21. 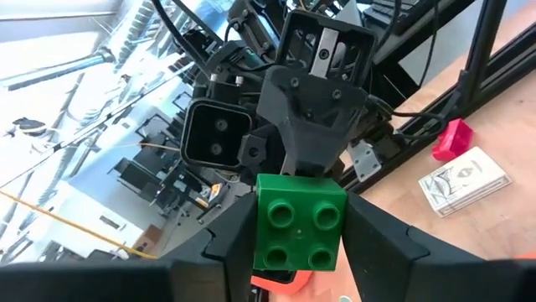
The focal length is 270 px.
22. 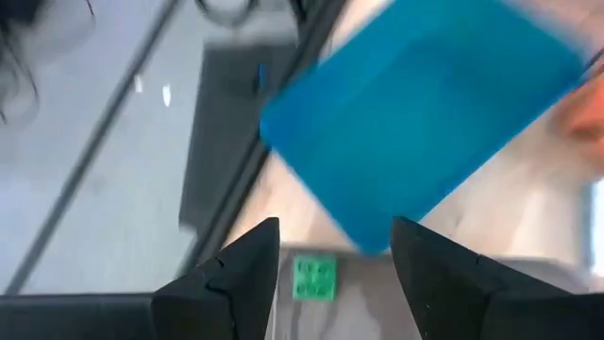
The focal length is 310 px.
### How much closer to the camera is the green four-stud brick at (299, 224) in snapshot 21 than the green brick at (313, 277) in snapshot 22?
13.5 centimetres

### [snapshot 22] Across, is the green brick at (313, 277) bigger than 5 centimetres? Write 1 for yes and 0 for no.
0

